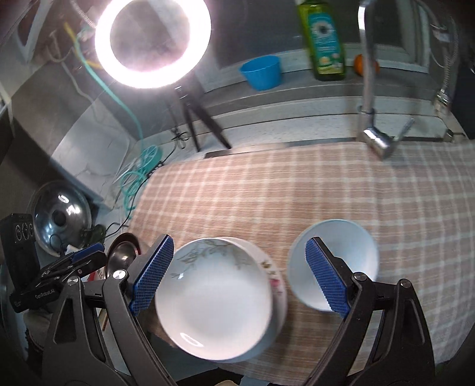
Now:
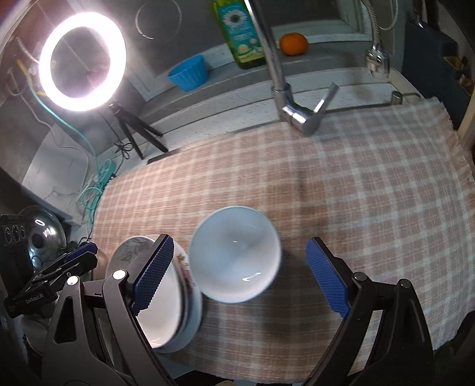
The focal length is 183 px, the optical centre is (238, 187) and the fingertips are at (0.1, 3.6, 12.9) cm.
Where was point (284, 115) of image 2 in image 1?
[364, 136]
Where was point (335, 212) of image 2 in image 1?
[404, 233]
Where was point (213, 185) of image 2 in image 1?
[295, 193]
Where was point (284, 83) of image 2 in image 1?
[371, 107]
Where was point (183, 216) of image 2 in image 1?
[261, 221]
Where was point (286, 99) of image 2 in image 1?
[370, 123]
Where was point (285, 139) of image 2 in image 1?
[363, 159]
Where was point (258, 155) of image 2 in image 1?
[340, 170]
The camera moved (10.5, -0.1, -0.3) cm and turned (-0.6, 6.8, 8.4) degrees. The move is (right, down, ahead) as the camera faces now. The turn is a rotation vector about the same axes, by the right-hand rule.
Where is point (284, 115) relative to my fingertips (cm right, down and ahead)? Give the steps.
In image 1: (364, 136)
Lens distortion: too large to triangulate
Depth ≈ 30.2 cm
Right of the camera ≈ 8.2 cm
Down from the camera ≈ -12.8 cm
Offset = (right, down, depth) − fingertips = (8.2, -12.8, 30.2) − (0.1, 3.6, 12.9) = (8.1, -16.4, 17.3) cm
Is that point where the fingertips would close? no
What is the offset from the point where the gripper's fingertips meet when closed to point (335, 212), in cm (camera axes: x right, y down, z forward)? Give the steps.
In image 1: (404, 233)
Lens distortion: too large to triangulate
Depth ≈ 21.6 cm
Right of the camera ≈ 12.9 cm
Down from the camera ≈ 3.3 cm
Offset = (right, down, depth) − fingertips = (12.9, 3.3, 21.6) − (0.1, 3.6, 12.9) = (12.8, -0.3, 8.7) cm
Is that point where the fingertips would close? no
